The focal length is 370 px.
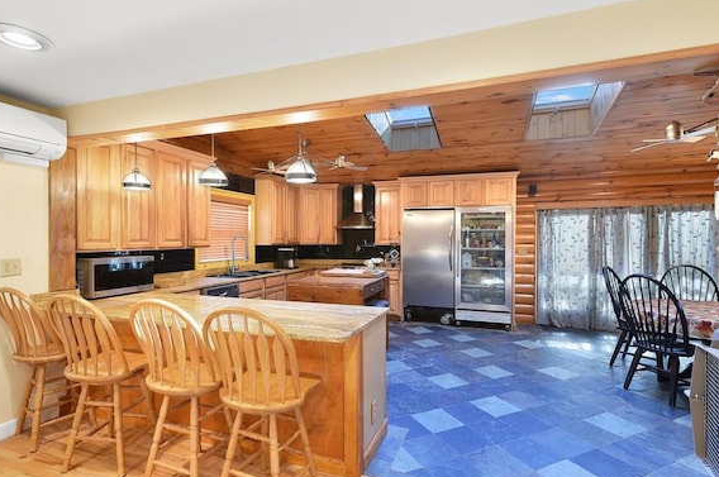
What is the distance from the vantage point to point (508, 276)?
5.22m

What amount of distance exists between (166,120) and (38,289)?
153 cm

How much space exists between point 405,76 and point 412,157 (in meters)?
3.36

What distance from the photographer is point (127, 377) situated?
198 centimetres

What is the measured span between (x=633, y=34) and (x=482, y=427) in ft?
7.86

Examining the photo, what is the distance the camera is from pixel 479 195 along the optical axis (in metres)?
5.33

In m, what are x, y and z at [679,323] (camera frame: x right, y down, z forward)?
(2.57, 0.69, 3.06)

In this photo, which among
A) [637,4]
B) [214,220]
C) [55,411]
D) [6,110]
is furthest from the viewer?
[214,220]

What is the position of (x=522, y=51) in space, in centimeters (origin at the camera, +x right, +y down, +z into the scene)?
(70, -81, 165)

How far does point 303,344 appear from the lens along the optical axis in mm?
2096

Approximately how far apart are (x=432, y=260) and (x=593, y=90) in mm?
2782

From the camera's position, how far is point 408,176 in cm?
573

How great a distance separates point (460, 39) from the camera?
5.71 ft

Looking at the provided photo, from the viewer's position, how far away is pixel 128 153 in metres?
3.22

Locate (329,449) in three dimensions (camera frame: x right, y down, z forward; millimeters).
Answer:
(-167, 1176, 2038)

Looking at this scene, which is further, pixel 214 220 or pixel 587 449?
pixel 214 220

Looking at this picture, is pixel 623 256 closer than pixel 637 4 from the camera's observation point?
No

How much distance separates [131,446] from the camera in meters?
2.25

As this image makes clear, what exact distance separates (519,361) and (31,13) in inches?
179

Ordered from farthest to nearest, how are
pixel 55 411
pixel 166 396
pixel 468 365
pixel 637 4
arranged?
pixel 468 365, pixel 55 411, pixel 166 396, pixel 637 4

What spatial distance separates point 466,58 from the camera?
5.69ft

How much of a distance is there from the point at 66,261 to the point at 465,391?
131 inches

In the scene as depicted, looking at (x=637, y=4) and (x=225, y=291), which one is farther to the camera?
(x=225, y=291)
